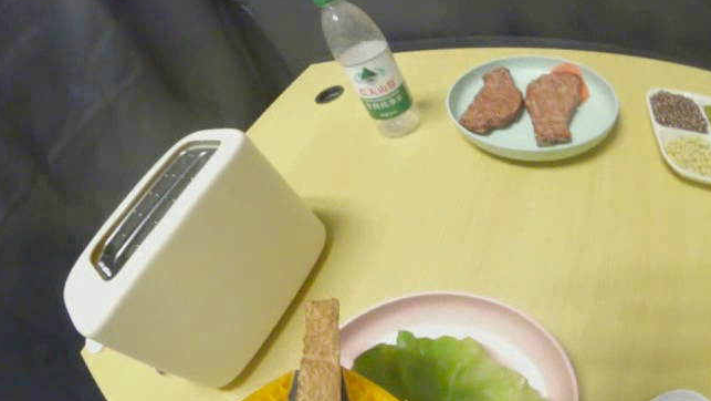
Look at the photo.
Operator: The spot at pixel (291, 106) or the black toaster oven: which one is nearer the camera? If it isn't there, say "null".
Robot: null
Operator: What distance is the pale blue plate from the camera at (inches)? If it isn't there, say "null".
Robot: 14.1 in
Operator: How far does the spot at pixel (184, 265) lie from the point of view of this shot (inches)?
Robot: 9.2 in
